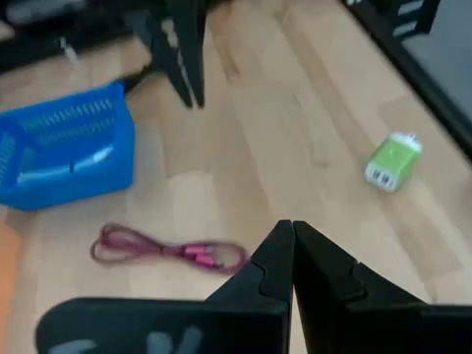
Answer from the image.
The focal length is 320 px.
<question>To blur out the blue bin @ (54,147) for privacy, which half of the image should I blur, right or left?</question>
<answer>Left.</answer>
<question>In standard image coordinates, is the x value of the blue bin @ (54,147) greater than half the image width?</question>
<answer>No.</answer>
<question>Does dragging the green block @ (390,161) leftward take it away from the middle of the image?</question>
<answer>No.</answer>
